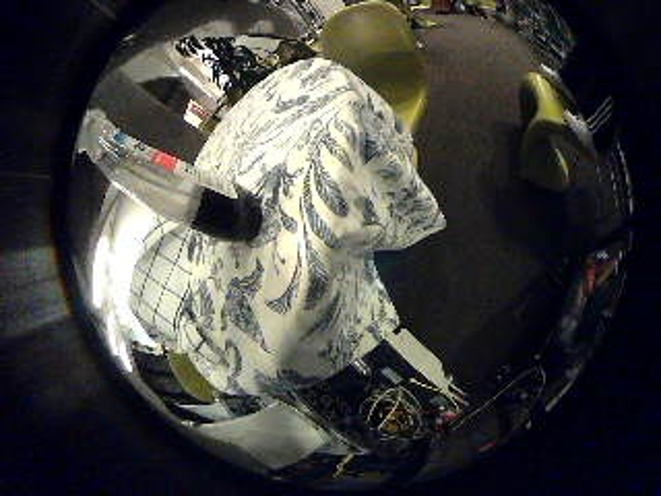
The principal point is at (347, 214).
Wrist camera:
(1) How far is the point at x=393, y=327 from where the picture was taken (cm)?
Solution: 35.9
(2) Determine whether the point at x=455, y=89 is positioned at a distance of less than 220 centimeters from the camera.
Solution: yes
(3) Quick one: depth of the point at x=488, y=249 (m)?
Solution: 0.644
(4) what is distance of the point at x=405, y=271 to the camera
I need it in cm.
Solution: 77.7
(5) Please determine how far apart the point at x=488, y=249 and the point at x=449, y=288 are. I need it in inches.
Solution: 11.8
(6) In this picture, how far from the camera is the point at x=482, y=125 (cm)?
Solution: 84.0
